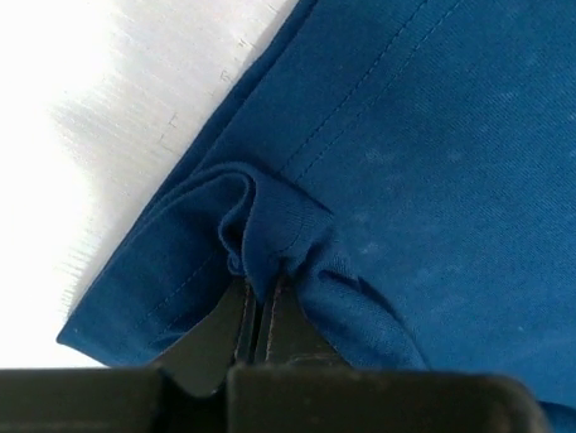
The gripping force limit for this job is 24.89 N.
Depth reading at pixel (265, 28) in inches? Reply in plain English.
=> I'd say 4.4 inches.
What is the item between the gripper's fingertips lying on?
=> It is lying on a pale, whitish surface.
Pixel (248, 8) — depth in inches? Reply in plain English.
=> The camera is 4.2 inches from pixel (248, 8).
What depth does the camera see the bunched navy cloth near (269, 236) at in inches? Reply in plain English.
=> Maybe 5.2 inches.
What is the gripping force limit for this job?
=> The gripping force limit is 24.89 N.
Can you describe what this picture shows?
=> A dark gripper pinches a bunched fold of blue stitched cloth that is spread over a pale surface.
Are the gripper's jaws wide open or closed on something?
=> The jaws are closed on something, pinching a fold of fabric.
